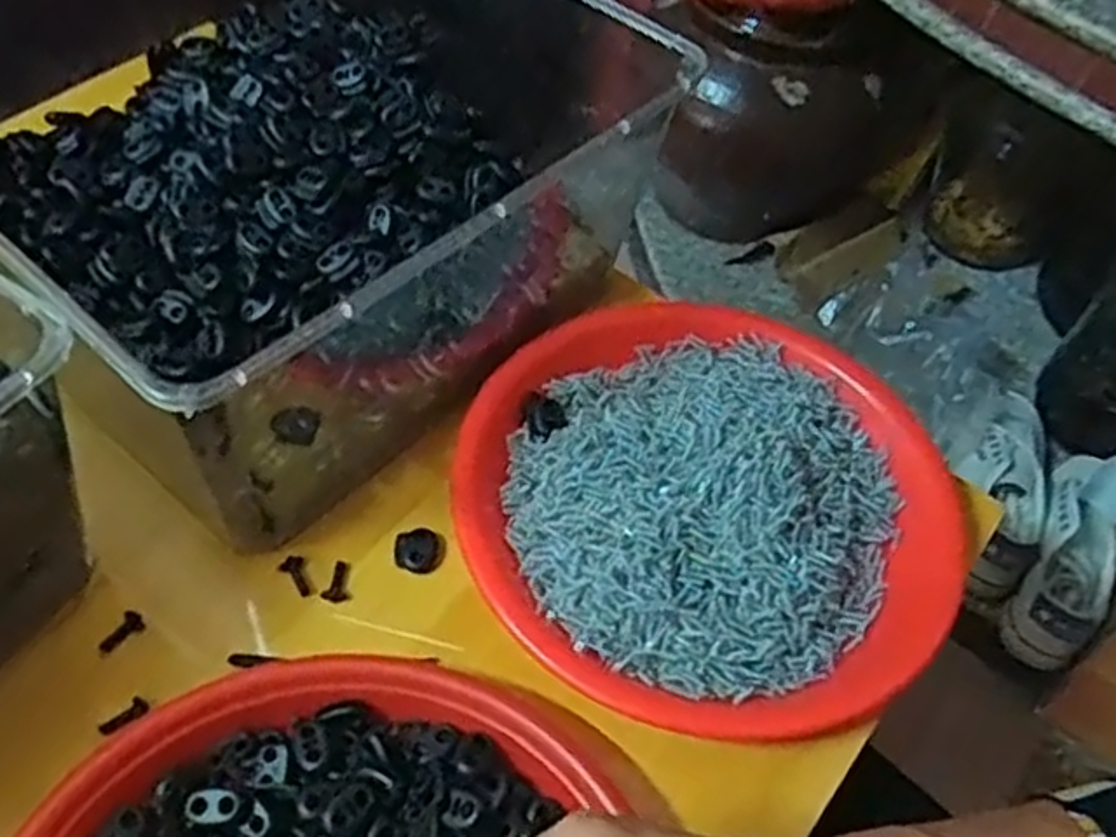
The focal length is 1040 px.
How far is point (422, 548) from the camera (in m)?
0.46
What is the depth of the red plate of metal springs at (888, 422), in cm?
47.4
